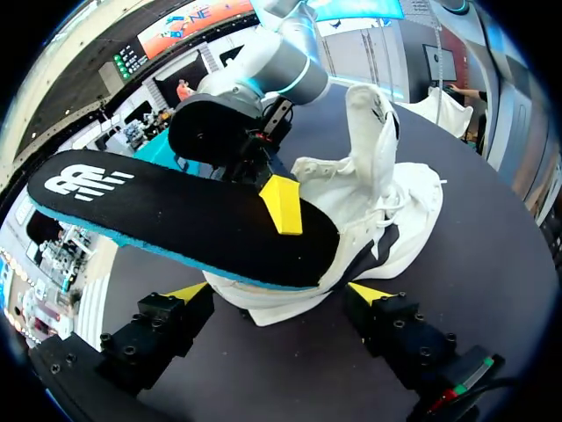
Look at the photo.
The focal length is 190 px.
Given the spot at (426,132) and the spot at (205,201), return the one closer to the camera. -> The spot at (205,201)
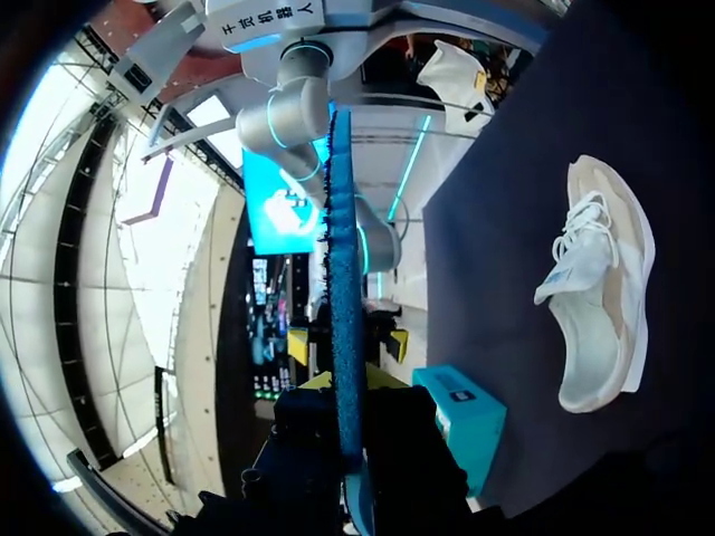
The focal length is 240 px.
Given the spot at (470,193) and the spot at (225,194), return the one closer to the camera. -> The spot at (470,193)
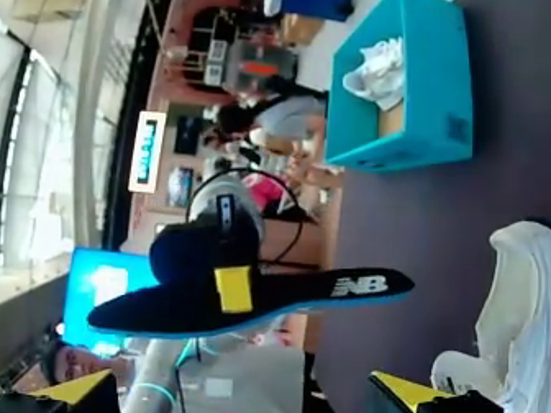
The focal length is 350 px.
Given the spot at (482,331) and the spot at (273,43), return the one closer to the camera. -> The spot at (482,331)
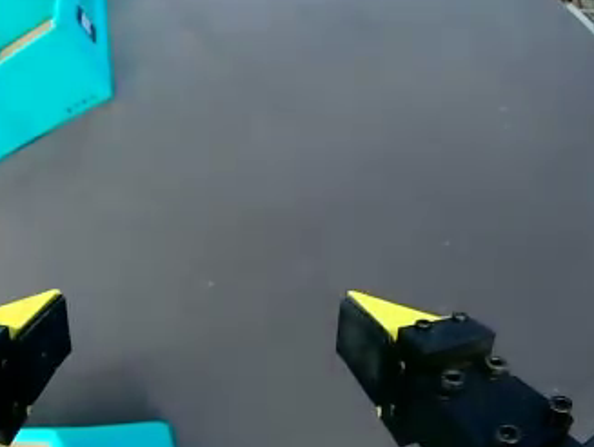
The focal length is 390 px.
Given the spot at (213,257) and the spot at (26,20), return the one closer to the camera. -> The spot at (213,257)
